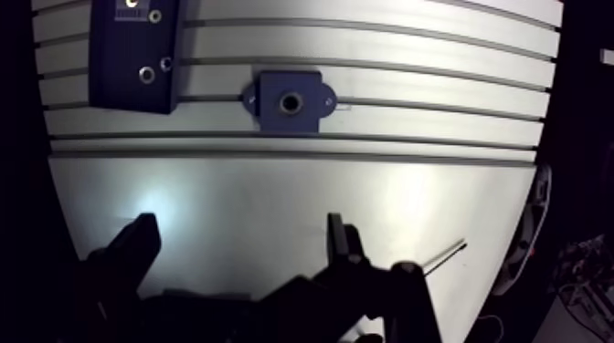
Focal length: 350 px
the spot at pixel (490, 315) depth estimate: 206.5 cm
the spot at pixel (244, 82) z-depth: 43.2 cm
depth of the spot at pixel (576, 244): 178.7 cm
